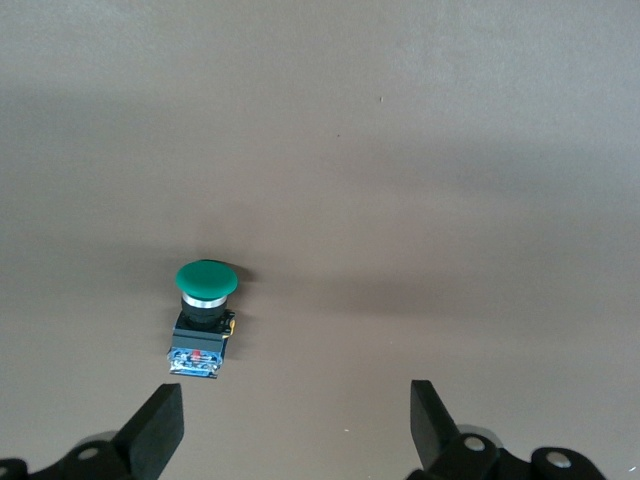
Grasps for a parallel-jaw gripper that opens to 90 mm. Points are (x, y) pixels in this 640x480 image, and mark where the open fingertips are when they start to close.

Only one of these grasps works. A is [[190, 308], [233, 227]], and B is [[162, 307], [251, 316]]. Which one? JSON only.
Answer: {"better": "B", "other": "finger_hits_object"}

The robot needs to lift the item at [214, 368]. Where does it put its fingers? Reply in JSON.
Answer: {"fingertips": [[164, 309], [249, 321]]}

